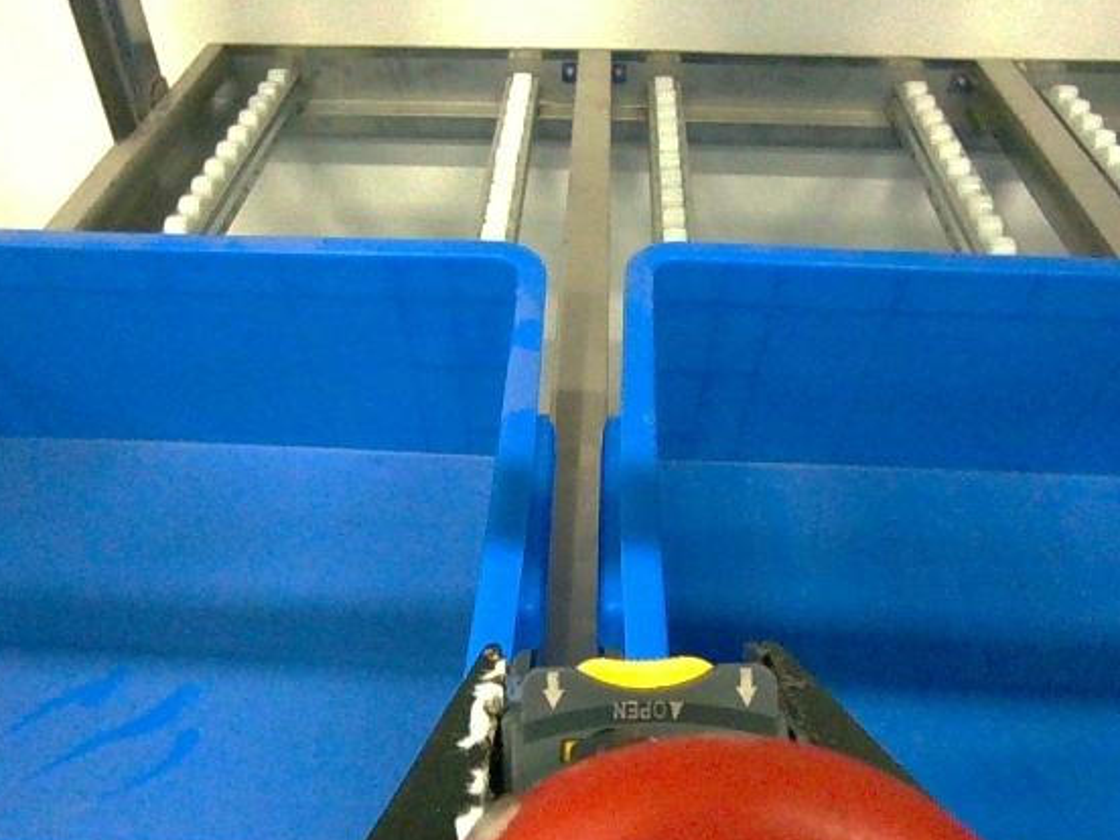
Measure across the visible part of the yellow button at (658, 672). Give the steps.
True size ≈ 1.3 cm
Edge pixels: (587, 674), (707, 671)
Size in pixels = √((707 - 587)² + (674 - 671)²) = 120 px
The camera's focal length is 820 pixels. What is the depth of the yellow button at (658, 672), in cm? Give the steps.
Depth = focal length × true size / size in pixels = 820 × 1.3 / 120 = 8.9 cm
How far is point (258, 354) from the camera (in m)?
0.482
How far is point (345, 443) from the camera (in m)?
0.540
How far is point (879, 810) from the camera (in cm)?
7.1
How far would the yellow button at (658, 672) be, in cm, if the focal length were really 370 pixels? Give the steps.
Depth = focal length × true size / size in pixels = 370 × 1.3 / 120 = 4.0 cm
